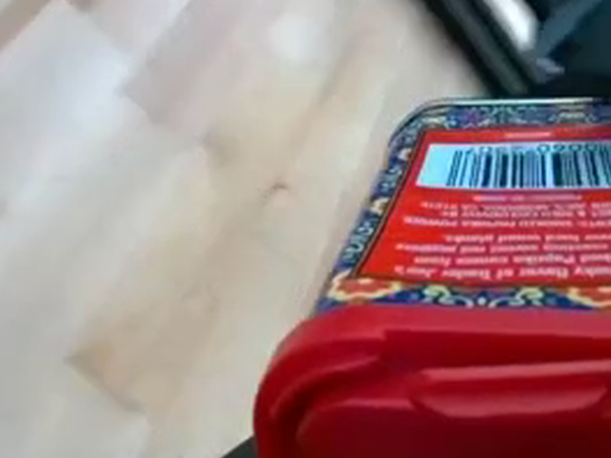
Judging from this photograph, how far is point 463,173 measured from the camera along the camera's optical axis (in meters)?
0.097

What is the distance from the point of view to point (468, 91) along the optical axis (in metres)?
0.626

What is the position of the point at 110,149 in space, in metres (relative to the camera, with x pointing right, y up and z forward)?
(-0.084, 0.034, 0.348)

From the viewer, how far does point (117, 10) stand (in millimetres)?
380

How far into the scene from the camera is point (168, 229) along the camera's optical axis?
0.355 meters

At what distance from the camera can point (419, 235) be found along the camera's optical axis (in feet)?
0.263

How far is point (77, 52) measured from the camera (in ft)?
1.167

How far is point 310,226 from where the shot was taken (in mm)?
425

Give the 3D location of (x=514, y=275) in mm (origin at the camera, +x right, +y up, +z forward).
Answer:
(20, -4, 70)

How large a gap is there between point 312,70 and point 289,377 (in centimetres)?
42.5

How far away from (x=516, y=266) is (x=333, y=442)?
0.081ft

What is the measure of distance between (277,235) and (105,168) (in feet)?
0.322

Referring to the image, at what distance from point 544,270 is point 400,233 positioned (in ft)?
0.057

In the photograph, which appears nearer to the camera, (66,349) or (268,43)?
(66,349)

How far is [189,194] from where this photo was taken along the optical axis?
1.219ft

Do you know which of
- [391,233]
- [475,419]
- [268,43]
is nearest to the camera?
[475,419]

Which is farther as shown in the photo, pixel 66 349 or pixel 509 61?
pixel 509 61

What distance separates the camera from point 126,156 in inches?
13.90

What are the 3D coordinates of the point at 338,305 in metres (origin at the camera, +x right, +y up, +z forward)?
(0.003, -0.007, 0.069)

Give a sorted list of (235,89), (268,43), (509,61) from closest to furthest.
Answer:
1. (235,89)
2. (268,43)
3. (509,61)

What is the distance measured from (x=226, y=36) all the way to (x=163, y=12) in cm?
3.9

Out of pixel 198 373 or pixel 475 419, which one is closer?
pixel 475 419
